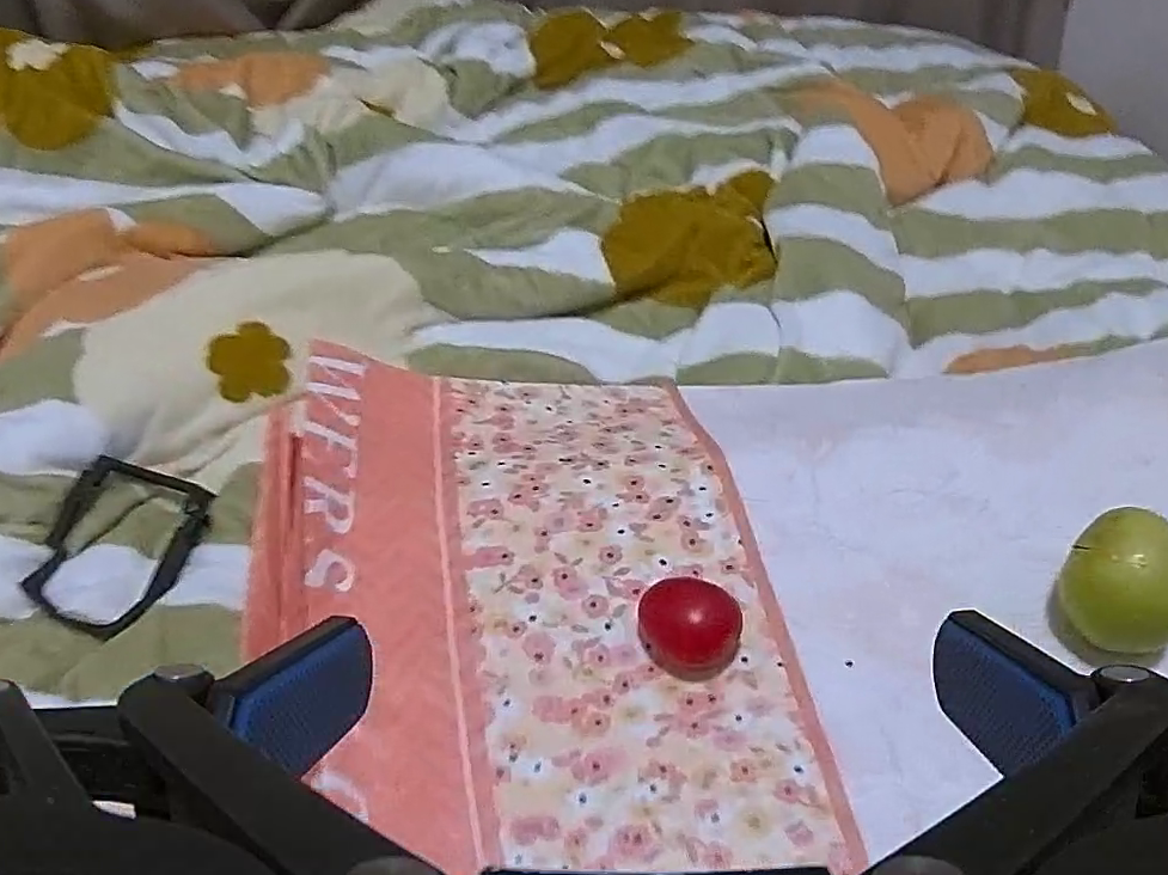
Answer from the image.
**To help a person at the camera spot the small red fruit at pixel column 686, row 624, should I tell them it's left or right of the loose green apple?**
left

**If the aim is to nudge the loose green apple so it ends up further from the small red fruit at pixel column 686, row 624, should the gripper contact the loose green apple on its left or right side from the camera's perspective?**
left

